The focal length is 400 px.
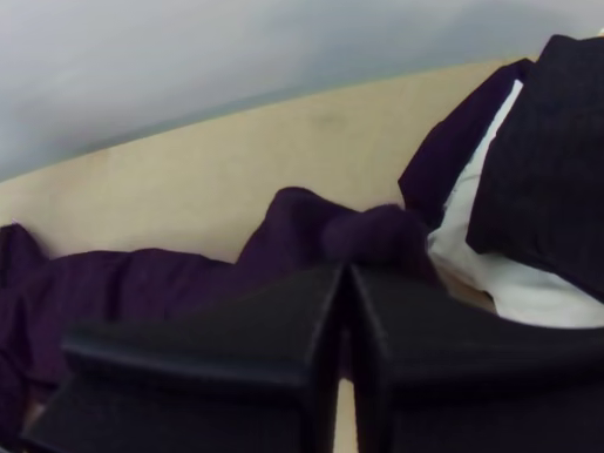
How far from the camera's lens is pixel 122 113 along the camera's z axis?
0.477m

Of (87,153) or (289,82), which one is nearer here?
(289,82)

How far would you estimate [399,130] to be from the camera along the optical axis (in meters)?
0.374

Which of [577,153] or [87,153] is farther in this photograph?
[87,153]

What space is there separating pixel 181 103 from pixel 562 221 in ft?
1.459

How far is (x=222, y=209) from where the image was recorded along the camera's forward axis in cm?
39.2

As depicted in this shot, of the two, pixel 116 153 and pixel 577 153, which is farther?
pixel 116 153

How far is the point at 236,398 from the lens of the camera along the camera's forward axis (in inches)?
1.61

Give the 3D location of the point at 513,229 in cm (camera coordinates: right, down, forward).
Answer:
(10.7, 0.4, 18.6)

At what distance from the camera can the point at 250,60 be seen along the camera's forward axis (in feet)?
1.418

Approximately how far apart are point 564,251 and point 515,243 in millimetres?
28

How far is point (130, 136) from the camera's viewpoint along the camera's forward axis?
516 mm

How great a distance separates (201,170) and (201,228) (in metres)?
0.067

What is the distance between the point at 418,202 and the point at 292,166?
13.6 cm

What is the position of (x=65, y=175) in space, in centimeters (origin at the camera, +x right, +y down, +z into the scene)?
(-32.9, -5.7, 48.5)

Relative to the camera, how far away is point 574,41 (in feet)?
0.617

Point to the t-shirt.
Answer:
(103,286)

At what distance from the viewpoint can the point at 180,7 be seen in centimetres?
35.7
